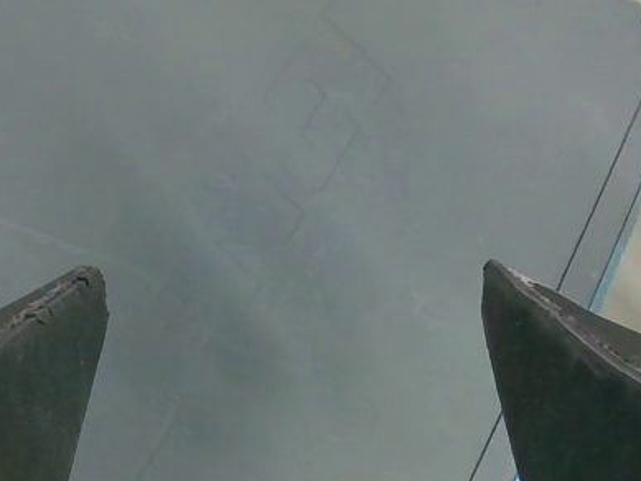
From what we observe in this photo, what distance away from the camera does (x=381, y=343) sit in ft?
0.794

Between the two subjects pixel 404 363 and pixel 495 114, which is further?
pixel 495 114

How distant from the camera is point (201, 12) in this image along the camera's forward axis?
9.67 inches

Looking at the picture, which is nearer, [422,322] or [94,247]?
[94,247]

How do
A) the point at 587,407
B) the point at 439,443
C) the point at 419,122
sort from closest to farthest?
the point at 587,407 → the point at 439,443 → the point at 419,122

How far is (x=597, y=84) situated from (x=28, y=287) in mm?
252

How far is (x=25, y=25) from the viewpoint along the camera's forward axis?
226 millimetres

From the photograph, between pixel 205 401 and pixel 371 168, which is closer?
pixel 205 401

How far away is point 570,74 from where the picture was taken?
28.9 centimetres

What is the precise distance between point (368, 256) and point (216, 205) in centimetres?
6.0

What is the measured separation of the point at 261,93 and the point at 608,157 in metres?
0.156

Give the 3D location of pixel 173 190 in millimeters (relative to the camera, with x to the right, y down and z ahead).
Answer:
(-53, -18, 231)

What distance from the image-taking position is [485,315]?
0.152 metres

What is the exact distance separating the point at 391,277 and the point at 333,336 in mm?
32

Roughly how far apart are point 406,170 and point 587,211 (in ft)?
0.272

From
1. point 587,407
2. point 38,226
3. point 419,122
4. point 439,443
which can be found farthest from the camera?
point 419,122

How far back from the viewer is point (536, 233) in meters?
0.269

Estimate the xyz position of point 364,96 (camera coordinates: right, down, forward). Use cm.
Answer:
(1.8, -5.8, 25.9)

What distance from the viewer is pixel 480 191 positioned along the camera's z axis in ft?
0.870

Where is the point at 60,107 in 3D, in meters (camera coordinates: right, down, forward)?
(-0.094, -0.048, 0.224)

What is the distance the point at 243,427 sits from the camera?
0.223 meters

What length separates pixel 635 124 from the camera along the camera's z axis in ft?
0.961

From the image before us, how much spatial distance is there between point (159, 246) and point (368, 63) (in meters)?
0.113
